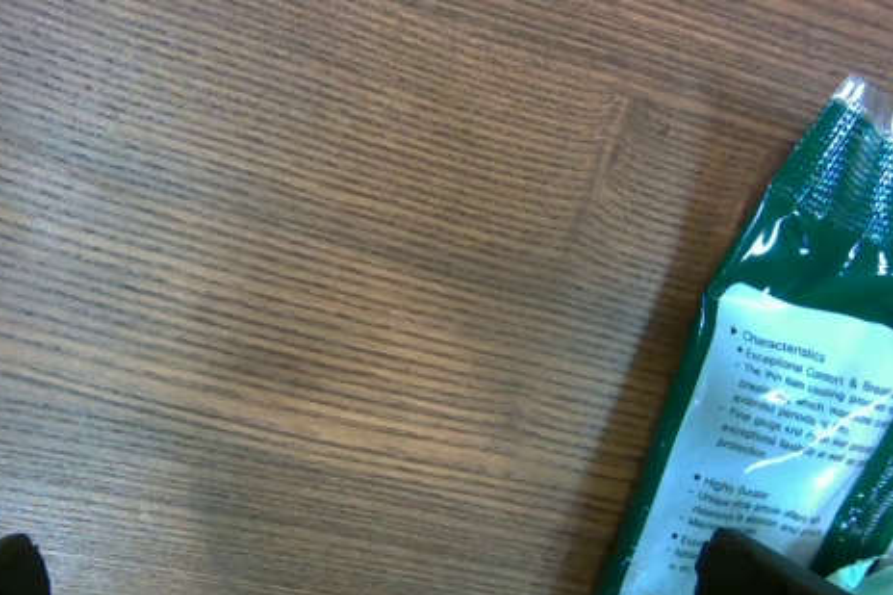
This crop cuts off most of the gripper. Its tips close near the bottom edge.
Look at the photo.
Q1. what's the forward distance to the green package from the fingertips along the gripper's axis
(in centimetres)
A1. About 5.0 cm

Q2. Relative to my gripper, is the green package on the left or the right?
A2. Right

